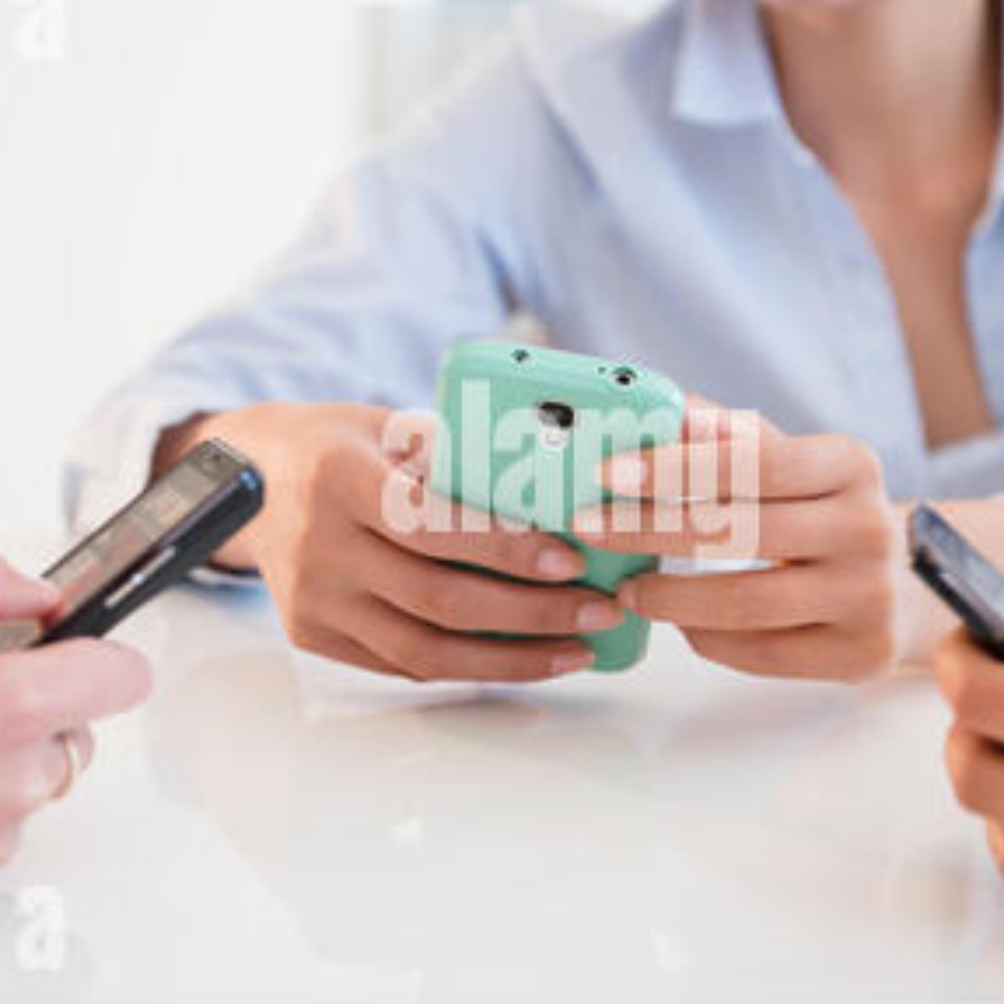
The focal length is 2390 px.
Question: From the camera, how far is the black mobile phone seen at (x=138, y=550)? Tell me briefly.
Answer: It's roughly 707 millimeters from the lens.

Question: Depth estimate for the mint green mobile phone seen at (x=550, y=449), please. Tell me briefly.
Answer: I'd estimate 771 millimeters.

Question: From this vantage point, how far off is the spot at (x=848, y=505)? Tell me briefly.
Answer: Looks like 797 millimeters.

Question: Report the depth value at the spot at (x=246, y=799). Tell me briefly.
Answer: Roughly 768 millimeters.

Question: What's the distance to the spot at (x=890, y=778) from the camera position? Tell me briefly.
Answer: I'd say 799 millimeters.

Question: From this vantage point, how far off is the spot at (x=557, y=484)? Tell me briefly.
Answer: Looks like 779 millimeters.

